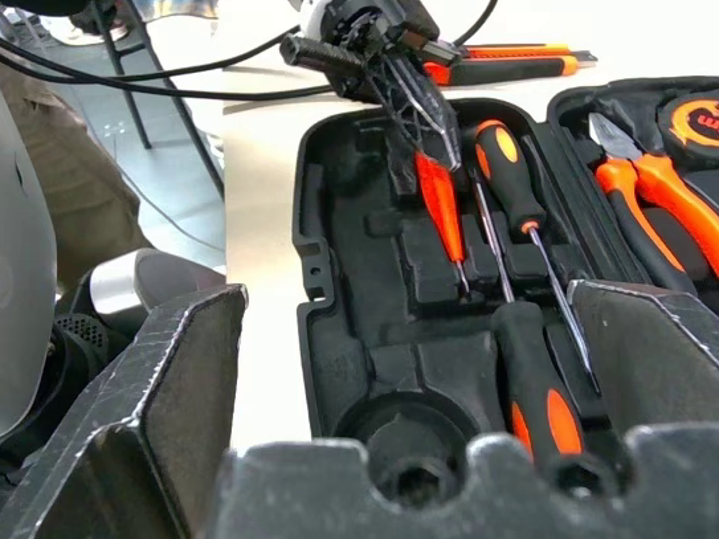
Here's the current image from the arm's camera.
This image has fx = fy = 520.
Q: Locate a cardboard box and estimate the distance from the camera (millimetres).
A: I'd need a view that shows the cardboard box, and this one doesn't.
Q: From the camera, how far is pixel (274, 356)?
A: Roughly 237 mm.
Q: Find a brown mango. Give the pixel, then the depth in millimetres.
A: I can't see the brown mango here.
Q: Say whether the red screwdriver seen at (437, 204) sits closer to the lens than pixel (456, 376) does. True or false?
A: false
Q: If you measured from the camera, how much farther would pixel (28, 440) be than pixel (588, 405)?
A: Roughly 71 mm.
